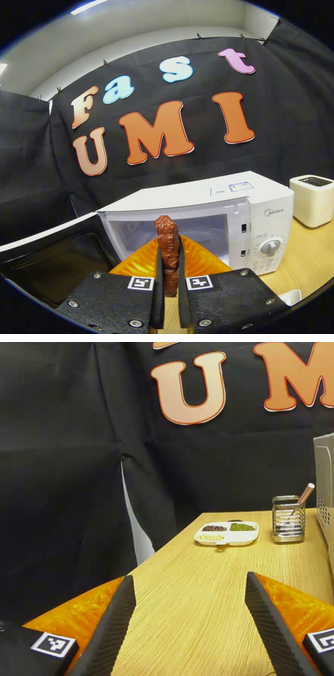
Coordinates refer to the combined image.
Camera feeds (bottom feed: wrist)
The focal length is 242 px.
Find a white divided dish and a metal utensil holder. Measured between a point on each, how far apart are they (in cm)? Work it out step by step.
White divided dish: at (226, 531), depth ≈ 64.2 cm
Metal utensil holder: at (289, 517), depth ≈ 54.2 cm
Offset in the image plane ≈ 14.9 cm
Depth offset = 64.2 - 54.2 = 10.0 cm
Straight-line distance = √(offset in the image plane² + depth offset²) = √(14.9² + 10.0²) = 17.9 cm
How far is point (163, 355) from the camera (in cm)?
91.1
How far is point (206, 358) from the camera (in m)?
0.839
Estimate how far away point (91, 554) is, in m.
0.835
